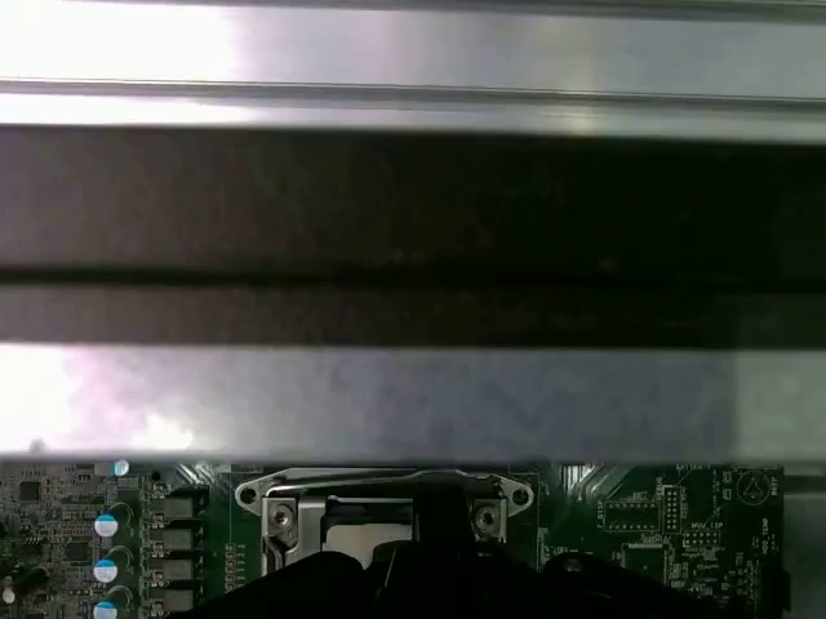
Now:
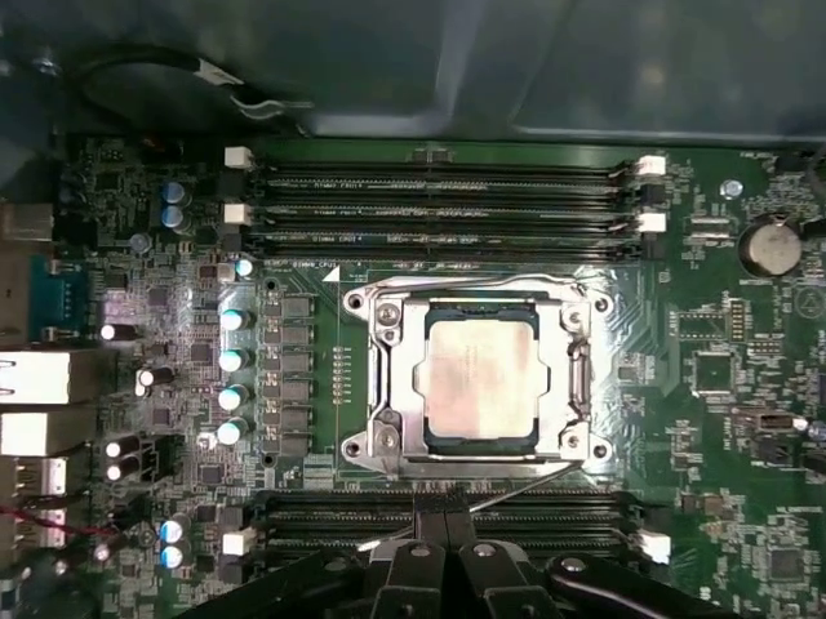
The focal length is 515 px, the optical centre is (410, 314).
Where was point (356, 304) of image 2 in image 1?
[249, 499]
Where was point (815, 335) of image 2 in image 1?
[757, 524]
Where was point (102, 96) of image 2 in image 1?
out of view
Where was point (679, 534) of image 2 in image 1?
out of view
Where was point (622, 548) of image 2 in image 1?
out of view
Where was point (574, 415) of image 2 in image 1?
out of view
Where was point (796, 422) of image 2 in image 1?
out of view
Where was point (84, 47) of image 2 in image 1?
out of view
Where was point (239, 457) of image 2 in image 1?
out of view
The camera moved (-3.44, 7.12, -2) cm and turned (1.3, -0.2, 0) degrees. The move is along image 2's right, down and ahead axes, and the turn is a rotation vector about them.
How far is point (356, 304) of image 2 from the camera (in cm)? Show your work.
In image 1: (249, 499)
Lens distortion: small
Without the rotation = (249, 499) rotated by (-1.3, 0.2, 0) degrees = (250, 512)
Shift in y = 512 − 304 = 208 px
Pixels from centre = 512 − 314 = 198 px
Depth = (focal length × move down − pixels from centre × move ahead) ÷ shift = (515 × 7.12 − 198 × (-2)) ÷ 208 = (3666.8 − (-396)) ÷ 208 = 4062.8 ÷ 208 = 19.5 cm
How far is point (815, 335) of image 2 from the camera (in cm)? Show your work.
In image 1: (757, 524)
Lens distortion: small
Without the rotation = (757, 524) rotated by (-1.3, 0.2, 0) degrees = (763, 538)
Shift in y = 538 − 335 = 203 px
Pixels from centre = 538 − 314 = 224 px
Depth = (focal length × move down − pixels from centre × move ahead) ÷ shift = (515 × 7.12 − 224 × (-2)) ÷ 203 = (3666.8 − (-448)) ÷ 203 = 4114.8 ÷ 203 = 20.3 cm
